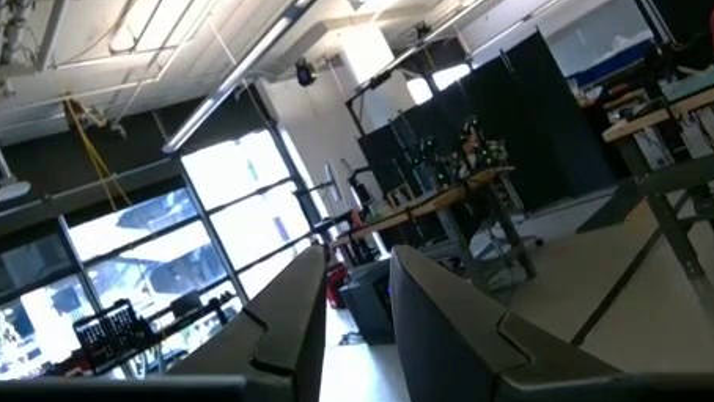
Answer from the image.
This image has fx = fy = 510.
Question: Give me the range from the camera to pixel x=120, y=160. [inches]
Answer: ~201.1 inches

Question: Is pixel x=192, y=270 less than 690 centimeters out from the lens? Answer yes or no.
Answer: Yes

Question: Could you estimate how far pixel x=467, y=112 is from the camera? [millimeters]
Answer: ~5535 millimeters

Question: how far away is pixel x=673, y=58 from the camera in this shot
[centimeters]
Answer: ~271.2 centimeters

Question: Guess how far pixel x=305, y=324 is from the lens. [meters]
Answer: ~0.072 meters

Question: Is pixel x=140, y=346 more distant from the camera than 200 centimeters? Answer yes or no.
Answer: Yes

